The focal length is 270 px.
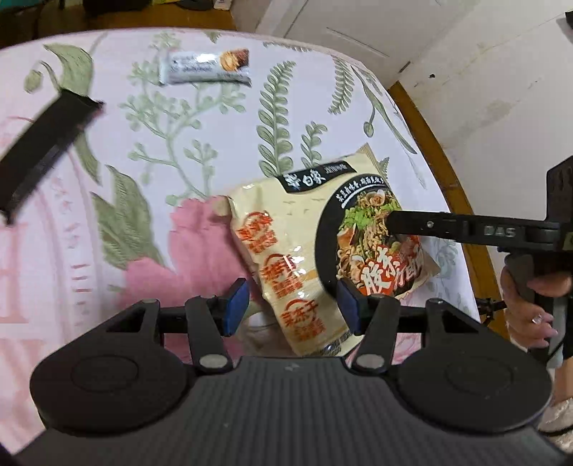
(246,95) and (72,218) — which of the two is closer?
(72,218)

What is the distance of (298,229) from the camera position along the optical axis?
17.9 cm

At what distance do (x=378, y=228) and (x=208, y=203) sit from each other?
0.136 metres

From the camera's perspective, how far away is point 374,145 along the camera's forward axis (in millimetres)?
328

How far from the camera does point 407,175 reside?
33.3 cm

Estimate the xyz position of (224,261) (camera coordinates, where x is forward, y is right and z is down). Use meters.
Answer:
(0.187, -0.047, 0.029)

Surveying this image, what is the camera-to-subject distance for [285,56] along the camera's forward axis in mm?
342

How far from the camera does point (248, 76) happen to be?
263 millimetres

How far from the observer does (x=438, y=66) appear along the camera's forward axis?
120.2cm

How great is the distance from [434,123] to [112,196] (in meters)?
1.629

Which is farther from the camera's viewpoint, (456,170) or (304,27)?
(456,170)

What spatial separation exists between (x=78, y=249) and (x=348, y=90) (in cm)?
39.4

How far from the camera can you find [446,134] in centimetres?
128.4

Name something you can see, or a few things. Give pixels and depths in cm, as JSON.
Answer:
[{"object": "noodle packet", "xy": [322, 251], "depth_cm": 17.9}]

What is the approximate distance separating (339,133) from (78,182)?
10.97 inches

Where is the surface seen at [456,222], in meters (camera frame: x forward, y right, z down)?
(0.153, 0.110, 0.001)

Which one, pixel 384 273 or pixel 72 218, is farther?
pixel 384 273

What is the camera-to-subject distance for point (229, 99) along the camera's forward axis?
0.832 feet
